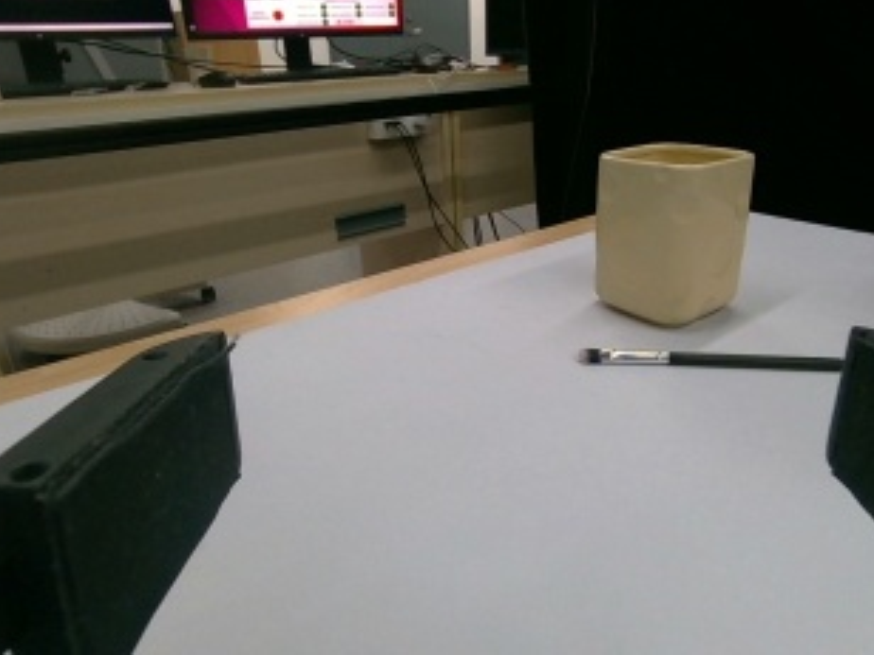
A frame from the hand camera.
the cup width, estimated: 0.097 m
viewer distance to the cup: 0.373 m
